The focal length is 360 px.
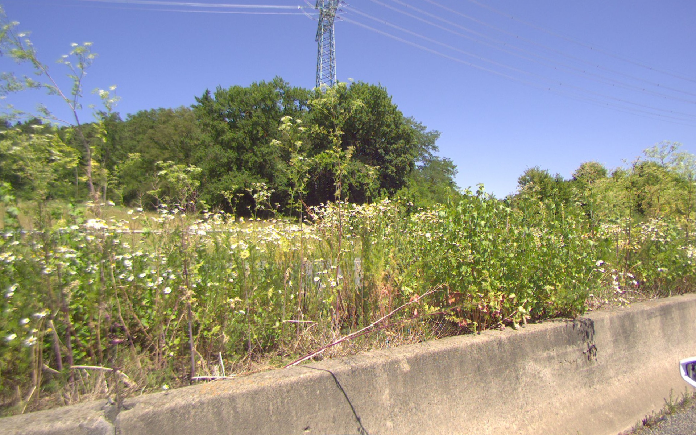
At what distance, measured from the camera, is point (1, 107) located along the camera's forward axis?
194 centimetres

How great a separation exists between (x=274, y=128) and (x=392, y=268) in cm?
212

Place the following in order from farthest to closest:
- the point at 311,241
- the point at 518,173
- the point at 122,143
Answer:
the point at 122,143 → the point at 518,173 → the point at 311,241

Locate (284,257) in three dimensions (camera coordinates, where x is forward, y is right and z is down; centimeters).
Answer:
(266, -50, 27)

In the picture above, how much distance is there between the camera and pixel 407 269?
381 cm

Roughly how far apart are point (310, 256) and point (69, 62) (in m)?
1.74

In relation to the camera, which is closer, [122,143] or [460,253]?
[460,253]

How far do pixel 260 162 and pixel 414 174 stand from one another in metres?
24.0

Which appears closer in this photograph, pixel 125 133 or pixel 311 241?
pixel 311 241

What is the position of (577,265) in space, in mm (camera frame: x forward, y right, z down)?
(3005, 1911, 368)

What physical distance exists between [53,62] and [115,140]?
3270 inches

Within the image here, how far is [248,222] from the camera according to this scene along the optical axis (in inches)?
95.3

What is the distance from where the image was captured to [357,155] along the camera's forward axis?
46907mm

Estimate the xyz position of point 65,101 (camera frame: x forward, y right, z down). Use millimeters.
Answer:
(1936, -1544, -620)

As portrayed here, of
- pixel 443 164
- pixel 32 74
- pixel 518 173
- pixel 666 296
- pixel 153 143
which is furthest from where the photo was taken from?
pixel 443 164

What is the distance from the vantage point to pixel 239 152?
138 feet

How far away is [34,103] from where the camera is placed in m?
2.04

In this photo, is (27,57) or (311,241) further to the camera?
(311,241)

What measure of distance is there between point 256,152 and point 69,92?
40.8m

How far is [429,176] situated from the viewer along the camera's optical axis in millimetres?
58887

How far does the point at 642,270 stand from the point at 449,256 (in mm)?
3062

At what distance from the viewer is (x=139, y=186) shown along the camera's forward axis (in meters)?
63.9

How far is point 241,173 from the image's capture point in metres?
40.1
